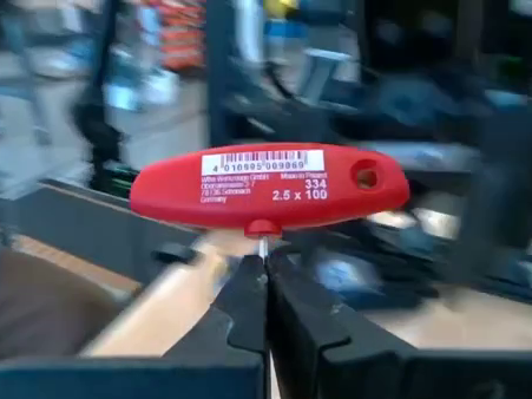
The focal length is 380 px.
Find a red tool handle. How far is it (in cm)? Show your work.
Location: (266, 188)
Edges: (129, 199), (405, 179)
Size in pixels = √((405 - 129)² + (199 - 179)²) = 277 px
Physical size ≈ 7.6 cm
Depth = focal length · physical size / size in pixels = 380 · 7.6 / 277 = 10.4 cm
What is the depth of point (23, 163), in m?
2.677
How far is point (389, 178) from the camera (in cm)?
10.1
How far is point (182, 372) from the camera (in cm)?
3.5
